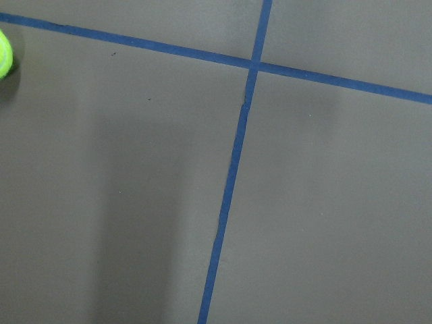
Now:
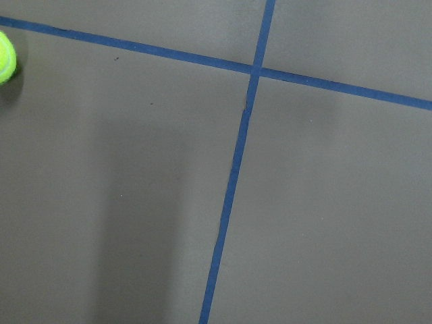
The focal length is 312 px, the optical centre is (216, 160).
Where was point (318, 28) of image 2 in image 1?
[318, 22]
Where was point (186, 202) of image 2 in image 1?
[185, 198]
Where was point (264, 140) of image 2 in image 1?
[263, 136]
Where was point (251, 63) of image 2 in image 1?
[249, 57]
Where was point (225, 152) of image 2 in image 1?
[223, 147]
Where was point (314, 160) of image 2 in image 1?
[313, 156]
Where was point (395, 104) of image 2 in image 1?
[396, 99]
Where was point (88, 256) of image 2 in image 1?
[87, 252]
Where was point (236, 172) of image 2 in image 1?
[235, 168]
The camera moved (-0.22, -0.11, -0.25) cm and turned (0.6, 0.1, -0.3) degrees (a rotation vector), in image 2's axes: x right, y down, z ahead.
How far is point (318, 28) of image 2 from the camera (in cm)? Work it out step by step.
Match in image 1: (318, 22)
Lens distortion: small
With the camera's turn undone = (318, 22) rotated by (-0.6, -0.1, 0.3) degrees = (318, 26)
Disparity in y = 26 - 28 = -2 px, too small to triangulate
Depth by eye ~ 35.3 cm
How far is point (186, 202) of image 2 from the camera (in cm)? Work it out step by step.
Match in image 1: (185, 198)
Lens distortion: small
With the camera's turn undone = (185, 198) rotated by (-0.6, -0.1, 0.3) degrees = (184, 201)
Disparity in x = 184 - 186 = -2 px, too small to triangulate
Depth by eye ~ 36.4 cm
